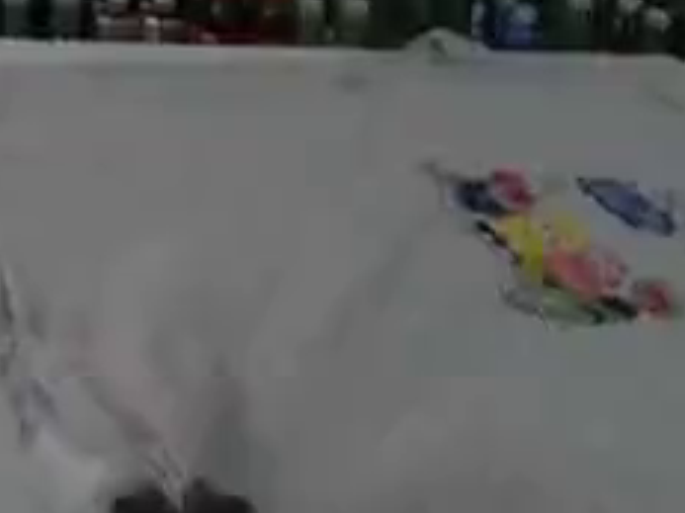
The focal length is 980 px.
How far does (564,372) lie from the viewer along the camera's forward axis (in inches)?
16.79

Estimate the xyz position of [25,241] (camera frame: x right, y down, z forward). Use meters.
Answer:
(-0.144, -0.007, 0.429)

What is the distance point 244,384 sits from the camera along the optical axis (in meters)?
0.376

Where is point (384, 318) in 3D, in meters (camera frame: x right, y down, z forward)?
(0.015, 0.027, 0.435)

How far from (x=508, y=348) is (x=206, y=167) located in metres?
0.186

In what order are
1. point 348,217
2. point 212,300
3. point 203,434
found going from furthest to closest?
point 348,217 > point 212,300 > point 203,434

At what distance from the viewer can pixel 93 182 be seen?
0.486 meters

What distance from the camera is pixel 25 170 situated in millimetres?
486

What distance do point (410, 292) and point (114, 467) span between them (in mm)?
186

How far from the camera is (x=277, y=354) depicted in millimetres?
397

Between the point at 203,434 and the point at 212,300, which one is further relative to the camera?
the point at 212,300

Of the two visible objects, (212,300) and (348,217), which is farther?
(348,217)

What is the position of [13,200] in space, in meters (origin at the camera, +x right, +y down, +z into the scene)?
(-0.160, -0.028, 0.459)

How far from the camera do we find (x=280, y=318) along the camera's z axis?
417mm

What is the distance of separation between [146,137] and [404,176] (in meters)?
0.142

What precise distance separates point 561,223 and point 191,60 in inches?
10.03

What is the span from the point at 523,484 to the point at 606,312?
0.445 feet

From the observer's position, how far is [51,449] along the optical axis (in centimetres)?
32.1

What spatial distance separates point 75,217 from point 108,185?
0.125 feet

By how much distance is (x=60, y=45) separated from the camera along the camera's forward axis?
0.641m

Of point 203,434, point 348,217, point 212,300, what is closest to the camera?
point 203,434

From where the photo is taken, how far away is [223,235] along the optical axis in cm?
46.5
